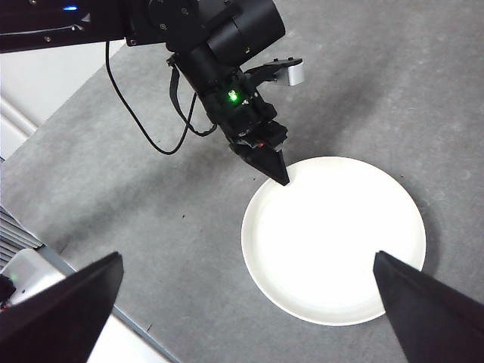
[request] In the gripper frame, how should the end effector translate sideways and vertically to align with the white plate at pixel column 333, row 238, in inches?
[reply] right by 4.1 in and down by 5.8 in
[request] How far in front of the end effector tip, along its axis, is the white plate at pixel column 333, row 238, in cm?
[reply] 26.4 cm
